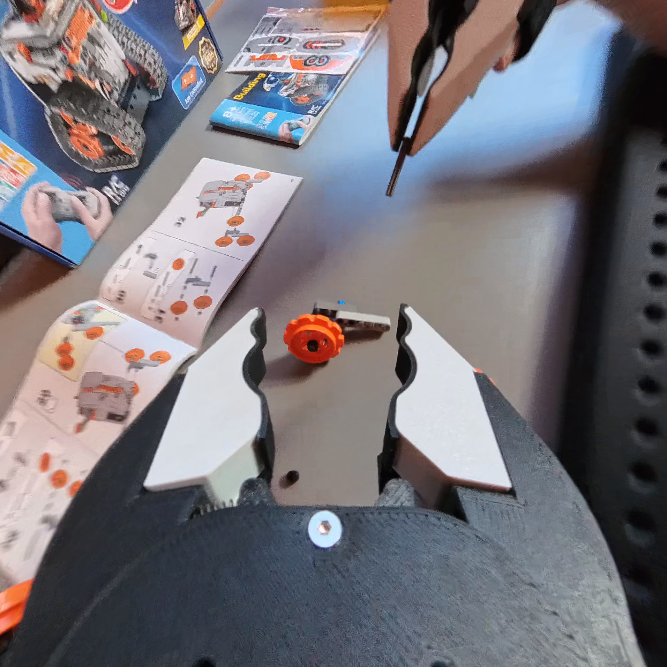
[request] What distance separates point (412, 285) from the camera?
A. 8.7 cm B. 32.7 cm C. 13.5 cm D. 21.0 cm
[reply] D. 21.0 cm
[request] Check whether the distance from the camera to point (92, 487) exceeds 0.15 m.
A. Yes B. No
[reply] B. No
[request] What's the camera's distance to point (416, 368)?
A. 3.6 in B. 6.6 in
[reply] A. 3.6 in
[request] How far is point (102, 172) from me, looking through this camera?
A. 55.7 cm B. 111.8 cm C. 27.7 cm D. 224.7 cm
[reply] C. 27.7 cm
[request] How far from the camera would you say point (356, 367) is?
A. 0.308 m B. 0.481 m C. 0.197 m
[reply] C. 0.197 m
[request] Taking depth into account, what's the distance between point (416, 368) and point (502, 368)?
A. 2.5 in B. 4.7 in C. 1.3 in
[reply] B. 4.7 in
